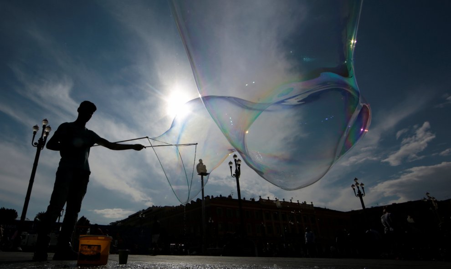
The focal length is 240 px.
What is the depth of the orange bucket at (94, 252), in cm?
197.6
